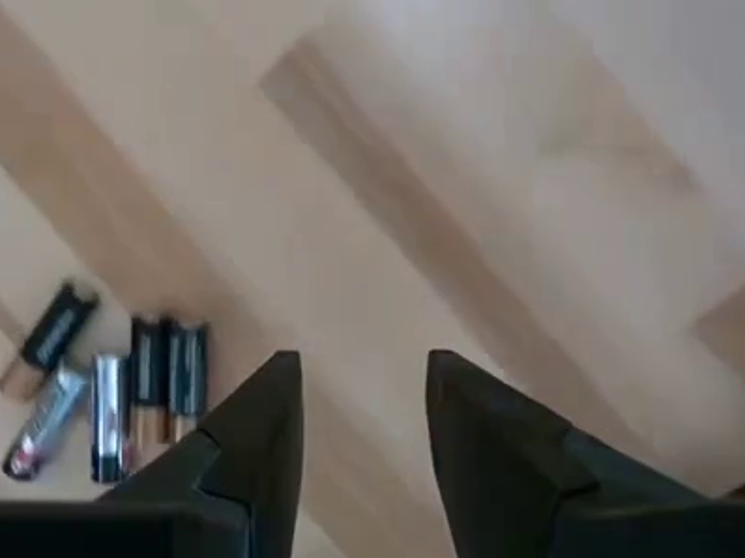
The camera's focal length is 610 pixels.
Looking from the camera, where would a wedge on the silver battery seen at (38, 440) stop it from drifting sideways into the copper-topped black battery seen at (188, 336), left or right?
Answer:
Right
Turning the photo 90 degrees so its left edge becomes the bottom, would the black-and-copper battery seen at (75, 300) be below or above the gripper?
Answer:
Below
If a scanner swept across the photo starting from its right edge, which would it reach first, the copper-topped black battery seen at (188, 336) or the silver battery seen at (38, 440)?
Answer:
The copper-topped black battery
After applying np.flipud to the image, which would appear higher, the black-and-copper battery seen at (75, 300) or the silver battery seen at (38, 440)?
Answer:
The silver battery
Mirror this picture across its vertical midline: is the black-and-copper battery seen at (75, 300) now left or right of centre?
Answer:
Right
